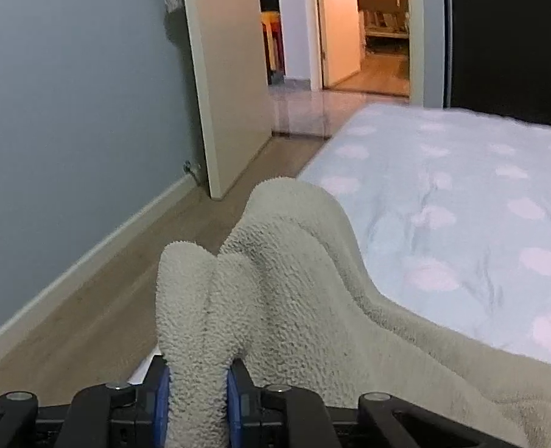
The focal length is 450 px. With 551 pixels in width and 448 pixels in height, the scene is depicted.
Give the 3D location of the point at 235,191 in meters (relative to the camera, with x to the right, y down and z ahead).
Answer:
(-0.170, -0.138, 1.923)

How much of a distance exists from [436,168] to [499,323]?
426mm

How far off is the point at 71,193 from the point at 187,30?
2.860ft

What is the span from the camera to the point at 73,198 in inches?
51.55

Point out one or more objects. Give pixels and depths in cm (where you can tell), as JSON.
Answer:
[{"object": "beige fleece garment", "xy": [294, 277]}, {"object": "bed", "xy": [503, 216], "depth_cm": 67.6}, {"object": "open door", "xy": [222, 33], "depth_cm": 178.8}]

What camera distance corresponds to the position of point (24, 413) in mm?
77

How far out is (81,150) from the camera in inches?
51.58

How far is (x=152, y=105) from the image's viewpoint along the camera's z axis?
1.599 meters

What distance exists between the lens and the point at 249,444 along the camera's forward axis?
94 millimetres

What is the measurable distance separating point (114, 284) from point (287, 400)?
4.495ft

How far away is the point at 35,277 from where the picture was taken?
1198 millimetres

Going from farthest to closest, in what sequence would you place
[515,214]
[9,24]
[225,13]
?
[225,13]
[9,24]
[515,214]

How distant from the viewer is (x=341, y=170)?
0.836 metres

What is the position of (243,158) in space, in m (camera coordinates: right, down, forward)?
(-0.142, -0.302, 2.071)

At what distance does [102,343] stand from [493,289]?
993mm

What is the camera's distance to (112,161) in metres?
1.448

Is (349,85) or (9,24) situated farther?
(349,85)

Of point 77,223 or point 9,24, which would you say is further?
point 77,223
